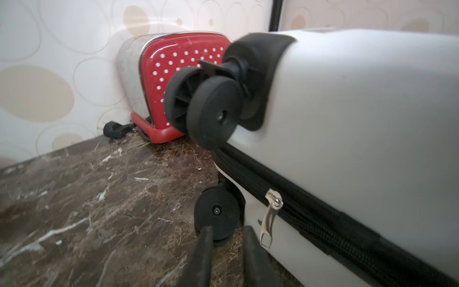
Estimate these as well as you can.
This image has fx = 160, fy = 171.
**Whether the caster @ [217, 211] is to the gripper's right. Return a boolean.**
false

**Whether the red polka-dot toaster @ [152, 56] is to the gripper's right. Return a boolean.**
false

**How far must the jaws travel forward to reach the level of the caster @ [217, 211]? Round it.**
approximately 0.08 m

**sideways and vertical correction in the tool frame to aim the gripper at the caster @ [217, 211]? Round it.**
left by 0.01 m and down by 0.07 m

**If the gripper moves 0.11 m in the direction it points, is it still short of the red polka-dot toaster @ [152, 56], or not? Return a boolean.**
true

